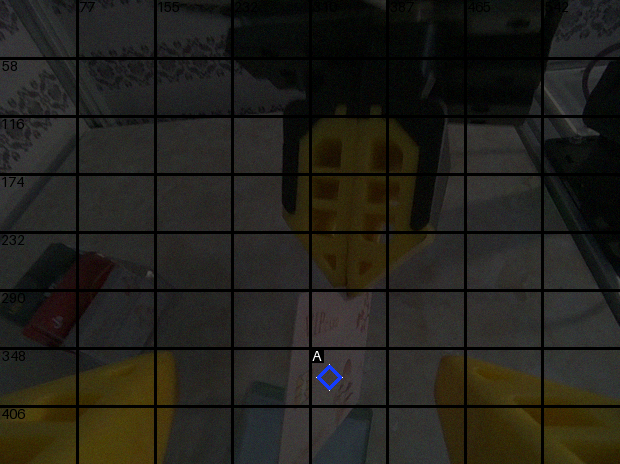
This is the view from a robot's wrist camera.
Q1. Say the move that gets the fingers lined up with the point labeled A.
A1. Right by 8 millimetres; down by 30 millimetres.

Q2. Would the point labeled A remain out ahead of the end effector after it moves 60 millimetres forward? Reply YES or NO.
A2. NO.

